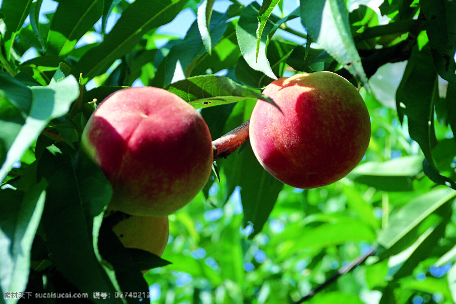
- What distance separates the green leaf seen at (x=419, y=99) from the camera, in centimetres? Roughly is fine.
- roughly 44 cm
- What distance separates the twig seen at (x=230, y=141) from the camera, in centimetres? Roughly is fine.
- roughly 38 cm
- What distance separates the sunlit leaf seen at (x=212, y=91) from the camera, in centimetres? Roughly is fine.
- roughly 33 cm
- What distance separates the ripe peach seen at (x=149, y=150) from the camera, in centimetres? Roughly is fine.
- roughly 30 cm
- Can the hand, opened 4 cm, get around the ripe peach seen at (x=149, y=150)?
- no
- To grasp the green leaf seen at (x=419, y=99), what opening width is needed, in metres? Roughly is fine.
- roughly 0.03 m
